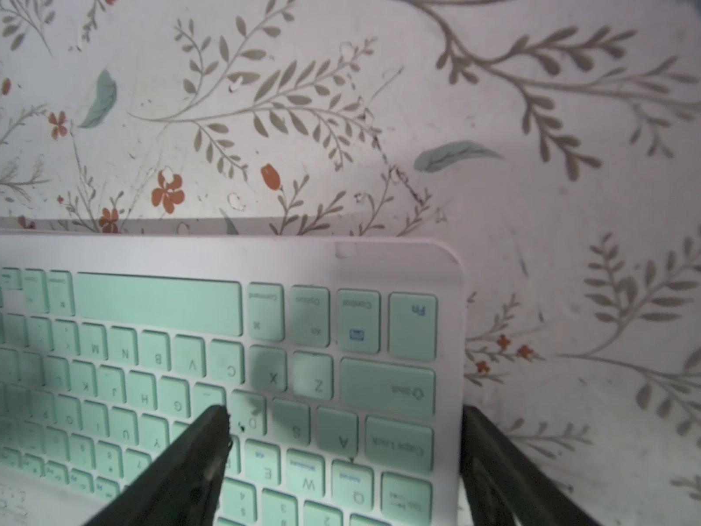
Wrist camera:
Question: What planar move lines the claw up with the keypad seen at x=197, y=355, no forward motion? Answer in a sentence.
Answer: Along its own axes, the gripper should go toward the keypad seen at x=197, y=355 by 57 mm to the left and 5 mm up.

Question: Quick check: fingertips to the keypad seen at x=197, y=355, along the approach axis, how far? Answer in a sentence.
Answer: In the pointing direction, the distance still to close between the jaws and the keypad seen at x=197, y=355 is 23 mm.

